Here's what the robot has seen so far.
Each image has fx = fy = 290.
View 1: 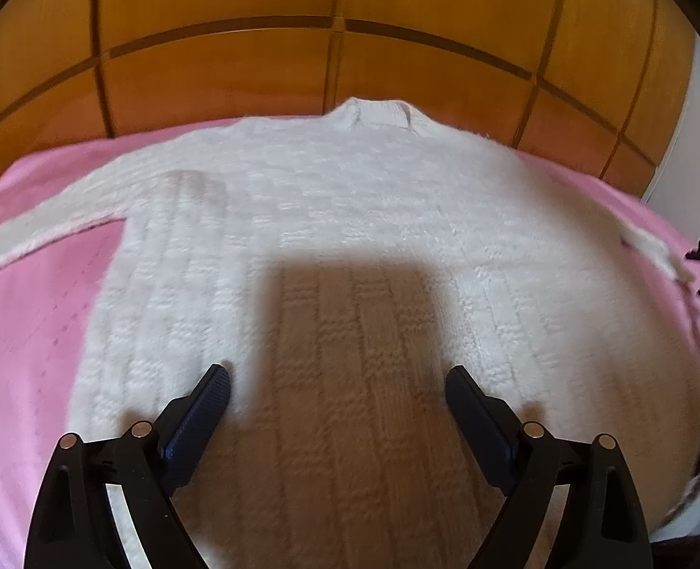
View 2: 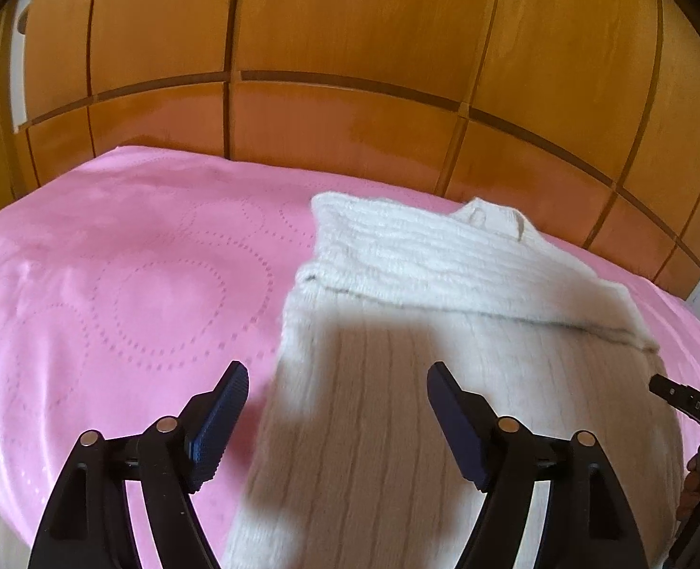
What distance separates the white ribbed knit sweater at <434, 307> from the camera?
22.3 centimetres

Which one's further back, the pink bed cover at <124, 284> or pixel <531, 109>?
pixel <531, 109>

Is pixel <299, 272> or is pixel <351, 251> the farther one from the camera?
pixel <351, 251>

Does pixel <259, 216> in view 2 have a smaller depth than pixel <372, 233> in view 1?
no

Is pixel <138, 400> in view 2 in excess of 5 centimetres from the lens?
yes

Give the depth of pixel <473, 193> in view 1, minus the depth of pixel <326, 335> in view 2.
3.3 centimetres

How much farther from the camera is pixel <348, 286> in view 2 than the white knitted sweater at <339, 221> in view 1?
5.1 centimetres

